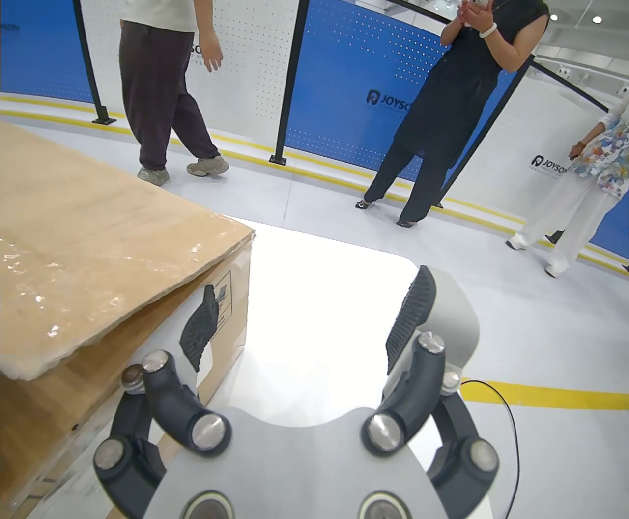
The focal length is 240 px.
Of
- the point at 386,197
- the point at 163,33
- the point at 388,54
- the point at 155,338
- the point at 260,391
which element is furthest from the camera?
the point at 386,197

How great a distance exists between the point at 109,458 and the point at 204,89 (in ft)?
7.409

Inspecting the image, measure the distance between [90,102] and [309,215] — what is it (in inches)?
83.47

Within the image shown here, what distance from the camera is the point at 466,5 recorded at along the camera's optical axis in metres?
0.834

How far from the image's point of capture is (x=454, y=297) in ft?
0.269

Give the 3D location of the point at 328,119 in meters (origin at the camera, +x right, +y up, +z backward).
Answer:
(0.105, 1.048, -1.801)

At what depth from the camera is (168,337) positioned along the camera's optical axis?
8.5 cm

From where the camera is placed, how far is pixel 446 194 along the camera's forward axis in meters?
2.188

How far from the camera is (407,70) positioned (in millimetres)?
1545

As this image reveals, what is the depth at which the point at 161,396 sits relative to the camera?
2.56 inches

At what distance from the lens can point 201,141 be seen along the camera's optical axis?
138.3 cm

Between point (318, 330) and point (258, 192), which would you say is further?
point (258, 192)

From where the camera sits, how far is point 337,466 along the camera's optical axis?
50 mm

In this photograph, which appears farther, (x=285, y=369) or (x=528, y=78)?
(x=528, y=78)

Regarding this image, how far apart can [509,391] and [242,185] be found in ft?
5.894

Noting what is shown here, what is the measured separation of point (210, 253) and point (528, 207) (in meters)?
3.033

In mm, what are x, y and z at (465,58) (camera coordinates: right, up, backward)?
(686, 904, -1014)

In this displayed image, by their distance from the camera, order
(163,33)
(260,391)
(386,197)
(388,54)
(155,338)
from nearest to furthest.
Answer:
1. (155,338)
2. (260,391)
3. (163,33)
4. (388,54)
5. (386,197)

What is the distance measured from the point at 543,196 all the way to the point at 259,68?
270.3cm

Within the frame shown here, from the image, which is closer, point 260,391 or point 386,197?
point 260,391

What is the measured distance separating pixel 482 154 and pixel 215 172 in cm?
209.9

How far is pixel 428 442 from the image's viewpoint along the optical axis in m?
0.234

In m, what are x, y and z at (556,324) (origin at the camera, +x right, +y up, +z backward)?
(1.468, -0.412, -1.371)
